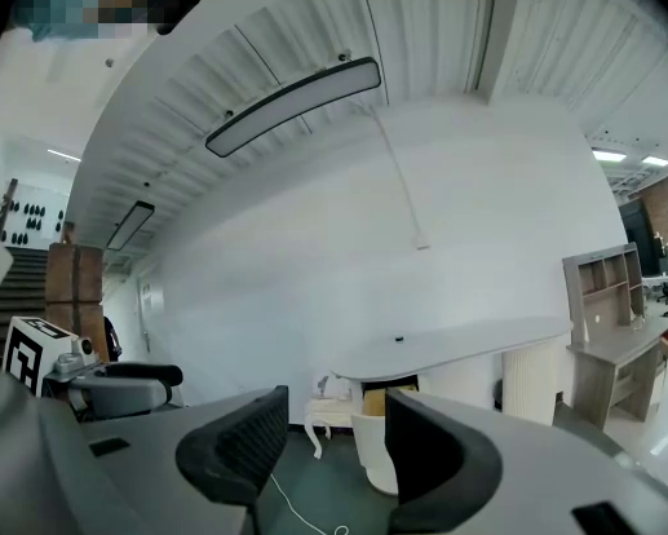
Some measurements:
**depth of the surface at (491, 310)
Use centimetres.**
Approx. 104.2 centimetres

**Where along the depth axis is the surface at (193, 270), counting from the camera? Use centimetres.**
Approx. 192.1 centimetres

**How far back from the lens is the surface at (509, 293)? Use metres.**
Approx. 1.020 metres

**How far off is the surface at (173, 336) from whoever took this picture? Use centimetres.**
Approx. 192.7 centimetres

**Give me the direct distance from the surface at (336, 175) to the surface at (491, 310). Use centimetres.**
Approx. 148.6 centimetres

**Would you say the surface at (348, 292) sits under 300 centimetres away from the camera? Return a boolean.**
True

